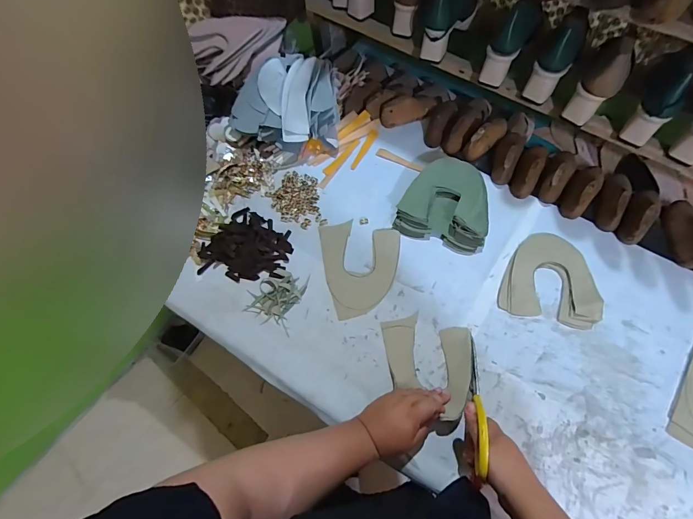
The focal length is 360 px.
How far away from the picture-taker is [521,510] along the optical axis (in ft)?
1.267

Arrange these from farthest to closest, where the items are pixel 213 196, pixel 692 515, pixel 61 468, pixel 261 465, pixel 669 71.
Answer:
pixel 61 468
pixel 213 196
pixel 669 71
pixel 692 515
pixel 261 465

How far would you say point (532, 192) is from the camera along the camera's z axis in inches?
28.24

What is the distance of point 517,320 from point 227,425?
3.707 ft

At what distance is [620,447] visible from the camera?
1.694ft

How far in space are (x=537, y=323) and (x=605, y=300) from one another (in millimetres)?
128

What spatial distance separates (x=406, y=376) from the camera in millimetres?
579

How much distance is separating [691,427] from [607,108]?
817 millimetres

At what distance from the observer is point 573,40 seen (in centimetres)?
62.0

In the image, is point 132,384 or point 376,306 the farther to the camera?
point 132,384

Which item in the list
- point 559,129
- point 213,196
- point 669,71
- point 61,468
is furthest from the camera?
point 61,468

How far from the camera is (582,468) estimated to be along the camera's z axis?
1.673 ft

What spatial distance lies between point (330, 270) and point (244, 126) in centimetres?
38.4

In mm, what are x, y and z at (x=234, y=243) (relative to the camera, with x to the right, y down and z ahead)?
(-214, -31, 691)

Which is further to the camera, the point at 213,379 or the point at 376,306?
the point at 213,379

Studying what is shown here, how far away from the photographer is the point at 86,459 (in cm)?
131.1

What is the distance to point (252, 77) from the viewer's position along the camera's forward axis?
776 millimetres

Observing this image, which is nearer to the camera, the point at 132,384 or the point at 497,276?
the point at 497,276

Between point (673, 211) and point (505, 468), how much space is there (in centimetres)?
60.0

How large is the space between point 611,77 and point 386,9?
50.9 centimetres

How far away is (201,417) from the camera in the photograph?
136.3cm

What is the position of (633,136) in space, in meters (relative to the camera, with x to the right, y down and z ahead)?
(0.512, -0.219, 0.619)

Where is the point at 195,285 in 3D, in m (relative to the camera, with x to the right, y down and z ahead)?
(-0.284, 0.050, 0.682)
